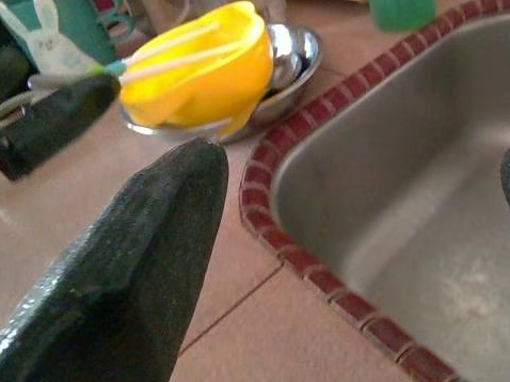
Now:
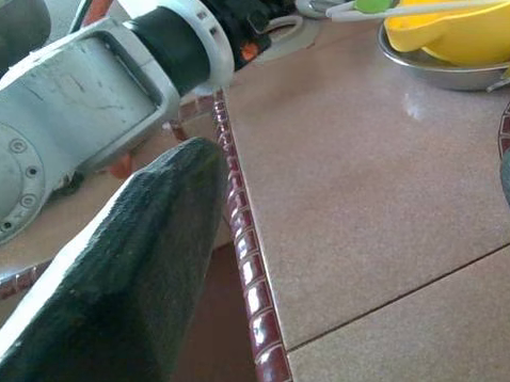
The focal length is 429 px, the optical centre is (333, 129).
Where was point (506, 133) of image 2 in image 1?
[248, 184]
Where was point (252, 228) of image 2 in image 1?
out of view
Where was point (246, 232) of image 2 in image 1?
out of view
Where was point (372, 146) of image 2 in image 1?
hidden
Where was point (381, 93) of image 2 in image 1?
[132, 163]
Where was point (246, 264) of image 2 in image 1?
out of view
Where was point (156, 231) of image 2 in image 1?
on the gripper
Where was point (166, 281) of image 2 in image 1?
on the gripper
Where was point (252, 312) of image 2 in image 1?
out of view
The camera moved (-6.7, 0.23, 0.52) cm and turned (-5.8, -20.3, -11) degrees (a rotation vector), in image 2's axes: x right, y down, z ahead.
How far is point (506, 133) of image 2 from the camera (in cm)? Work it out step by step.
Match in image 1: (248, 184)
Lens distortion: small
Corrected for the turn = (248, 184) rotated by (5.8, 20.3, 11) degrees = (396, 137)
Shift in x = 396 − 506 = -110 px
Pixels from centre = 396 − 333 = 63 px
Depth = (focal length × move right − pixels from centre × move ahead) / shift = (429 × (-6.7) − 63 × 0.52) / (-110) = (-2874.3 − 32.76) / (-110) = -2907.06 / (-110) = 26.4 cm
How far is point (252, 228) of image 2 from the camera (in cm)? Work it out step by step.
Match in image 1: out of view, so can't triangulate
Depth by eye ≈ 26.0 cm
